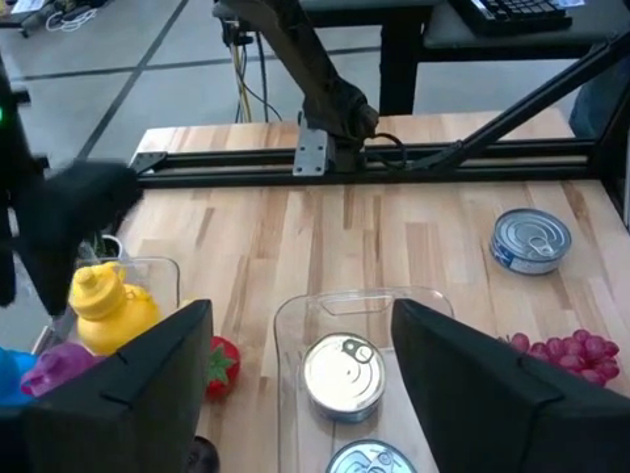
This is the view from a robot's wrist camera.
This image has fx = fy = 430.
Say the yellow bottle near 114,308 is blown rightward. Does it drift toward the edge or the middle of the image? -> the middle
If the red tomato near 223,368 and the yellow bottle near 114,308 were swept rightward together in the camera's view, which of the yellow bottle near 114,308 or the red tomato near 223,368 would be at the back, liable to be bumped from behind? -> the yellow bottle
